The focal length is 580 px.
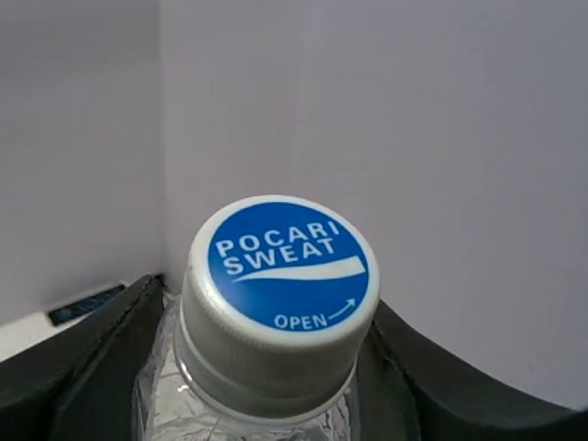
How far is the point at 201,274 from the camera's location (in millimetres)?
95

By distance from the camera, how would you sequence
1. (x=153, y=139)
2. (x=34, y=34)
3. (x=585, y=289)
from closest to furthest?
(x=585, y=289) < (x=34, y=34) < (x=153, y=139)

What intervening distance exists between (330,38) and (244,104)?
138 millimetres

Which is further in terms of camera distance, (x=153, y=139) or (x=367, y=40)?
(x=153, y=139)

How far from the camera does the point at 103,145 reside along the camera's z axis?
65.4cm

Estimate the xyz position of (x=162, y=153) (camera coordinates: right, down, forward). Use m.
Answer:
(-0.165, -0.084, 0.712)

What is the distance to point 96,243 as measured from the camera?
72.6 centimetres

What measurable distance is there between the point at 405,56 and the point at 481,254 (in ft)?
0.449

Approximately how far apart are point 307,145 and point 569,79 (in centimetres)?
22.6

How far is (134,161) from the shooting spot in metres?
0.694

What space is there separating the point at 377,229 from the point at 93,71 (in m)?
0.355

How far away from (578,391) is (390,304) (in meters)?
0.150

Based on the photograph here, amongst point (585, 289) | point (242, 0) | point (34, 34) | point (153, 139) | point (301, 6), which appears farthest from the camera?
point (153, 139)

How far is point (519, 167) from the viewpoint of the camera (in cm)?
33.3

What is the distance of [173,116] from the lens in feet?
2.155

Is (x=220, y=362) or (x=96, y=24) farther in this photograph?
(x=96, y=24)

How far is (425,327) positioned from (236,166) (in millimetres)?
254

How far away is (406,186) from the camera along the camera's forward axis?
0.408 metres

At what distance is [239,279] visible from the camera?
9.5 centimetres

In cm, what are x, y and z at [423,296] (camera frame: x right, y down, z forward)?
(9.5, 5.7, 42.7)

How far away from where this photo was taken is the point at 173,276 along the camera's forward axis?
810mm

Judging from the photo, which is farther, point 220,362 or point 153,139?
point 153,139

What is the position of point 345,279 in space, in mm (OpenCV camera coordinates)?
(9, 10, 99)
